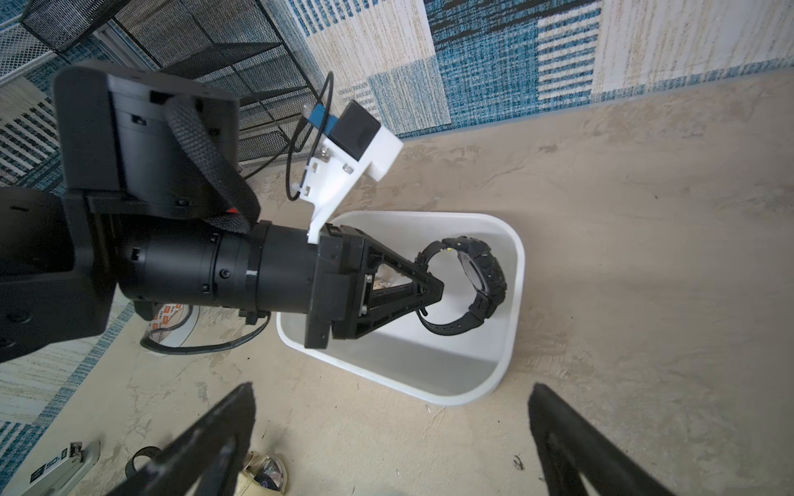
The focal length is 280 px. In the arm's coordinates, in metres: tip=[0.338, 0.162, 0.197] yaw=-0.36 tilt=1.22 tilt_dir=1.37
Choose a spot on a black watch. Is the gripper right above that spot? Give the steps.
Black watch: pixel (481, 275)
Spot straight below the gripper: (483, 465)
Gap right in the picture ≈ 0.035 m
Gap up in the picture ≈ 0.106 m
Picture right, in the arm's axes = (cos(yaw), sin(yaw)) = (cos(-0.36), sin(-0.36)) = (0.936, -0.352)
Picture up, in the arm's axes = (-sin(yaw), cos(yaw)) = (0.352, 0.936)
Move = gap right × picture right + gap up × picture up = 0.035 × (0.936, -0.352) + 0.106 × (0.352, 0.936) = (0.070, 0.087) m
New position = tip + move = (0.338, 0.162) + (0.070, 0.087) = (0.408, 0.249) m
Length of the move = √(0.070² + 0.087²) = 0.112 m
Lined up (within 0.02 m)? 0.112 ≥ 0.02, so no
